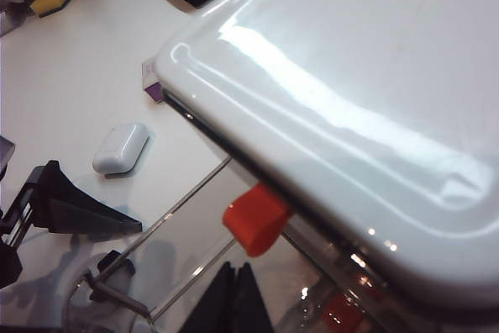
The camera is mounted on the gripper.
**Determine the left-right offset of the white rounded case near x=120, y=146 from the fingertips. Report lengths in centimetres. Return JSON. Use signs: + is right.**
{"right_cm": -14.0}

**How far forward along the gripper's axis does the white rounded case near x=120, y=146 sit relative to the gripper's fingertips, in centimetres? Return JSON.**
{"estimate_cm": 23.4}

